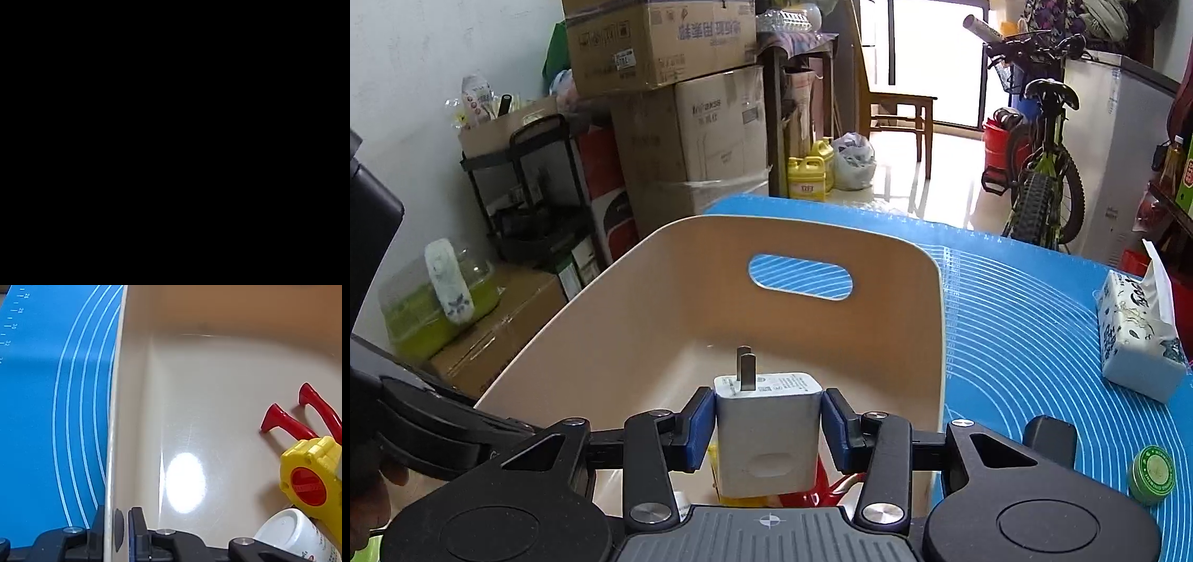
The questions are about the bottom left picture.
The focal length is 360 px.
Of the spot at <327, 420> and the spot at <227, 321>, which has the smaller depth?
The spot at <327, 420> is the nearer one.

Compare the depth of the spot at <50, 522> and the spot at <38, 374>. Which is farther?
The spot at <38, 374> is the farther one.

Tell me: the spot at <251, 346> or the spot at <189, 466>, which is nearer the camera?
The nearer one is the spot at <189, 466>.

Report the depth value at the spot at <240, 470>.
That's 23.5 cm.

